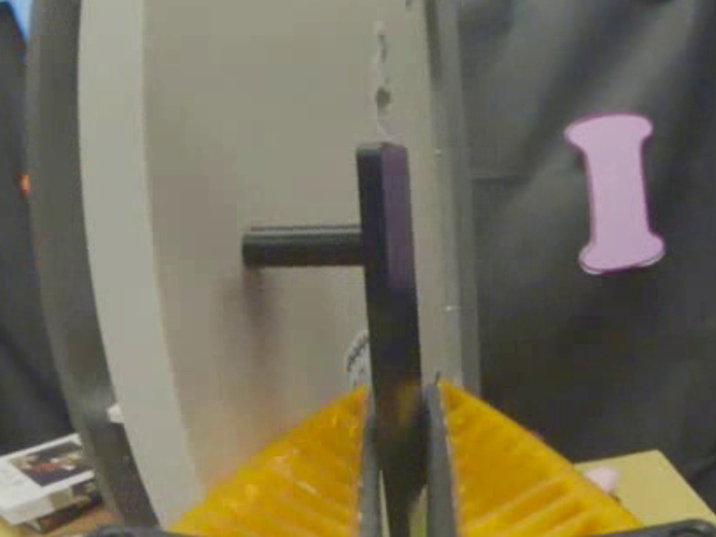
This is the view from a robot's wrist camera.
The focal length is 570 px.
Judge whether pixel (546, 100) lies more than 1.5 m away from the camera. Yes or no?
no
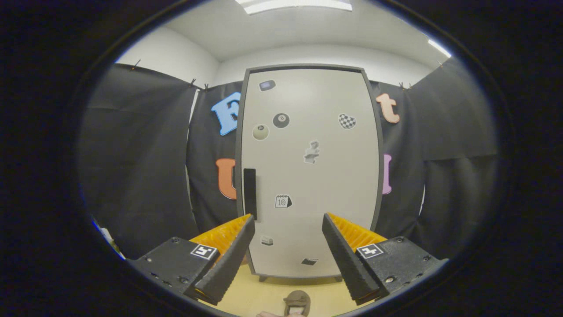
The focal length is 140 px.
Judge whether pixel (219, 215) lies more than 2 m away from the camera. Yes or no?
no
